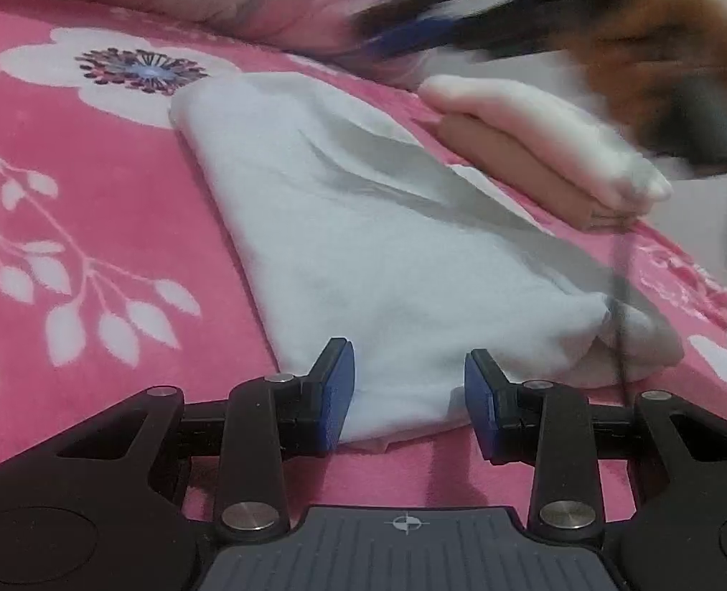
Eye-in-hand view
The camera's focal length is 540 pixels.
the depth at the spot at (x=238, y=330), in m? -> Somewhere near 0.176 meters.
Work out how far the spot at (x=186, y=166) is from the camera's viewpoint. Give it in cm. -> Roughly 27.7 centimeters.
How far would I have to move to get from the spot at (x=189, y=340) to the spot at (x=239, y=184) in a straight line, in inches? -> Estimated: 4.1 inches.
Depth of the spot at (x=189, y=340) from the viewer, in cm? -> 16.1 centimeters or so.
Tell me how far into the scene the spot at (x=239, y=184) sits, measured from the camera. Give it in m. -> The camera is 0.242 meters from the spot at (x=239, y=184).
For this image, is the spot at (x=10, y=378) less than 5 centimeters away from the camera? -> No
